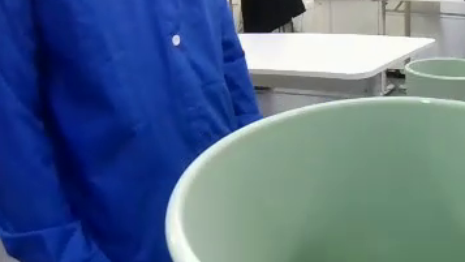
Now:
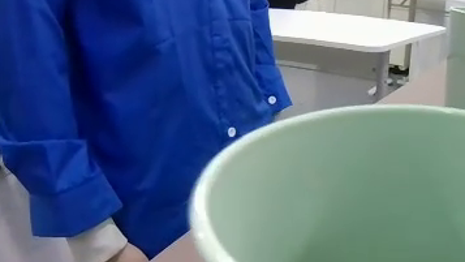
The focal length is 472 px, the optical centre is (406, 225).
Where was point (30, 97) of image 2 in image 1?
[21, 191]
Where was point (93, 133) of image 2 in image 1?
[86, 213]
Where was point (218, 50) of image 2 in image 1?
[194, 119]
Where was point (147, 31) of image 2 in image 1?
[122, 116]
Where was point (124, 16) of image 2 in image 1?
[97, 103]
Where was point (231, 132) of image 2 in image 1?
hidden
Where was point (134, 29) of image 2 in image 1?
[109, 112]
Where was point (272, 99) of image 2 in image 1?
hidden
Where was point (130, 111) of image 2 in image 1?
[117, 191]
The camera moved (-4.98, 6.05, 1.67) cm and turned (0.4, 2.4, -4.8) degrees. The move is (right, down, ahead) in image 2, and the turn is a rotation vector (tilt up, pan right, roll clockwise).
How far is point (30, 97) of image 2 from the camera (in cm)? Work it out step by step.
Same point in image 1: (21, 191)
Lens distortion: too large to triangulate
Estimated depth ≈ 35.7 cm
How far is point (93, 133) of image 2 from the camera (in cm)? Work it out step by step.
Same point in image 1: (86, 213)
Lens distortion: too large to triangulate
Estimated depth ≈ 44.8 cm
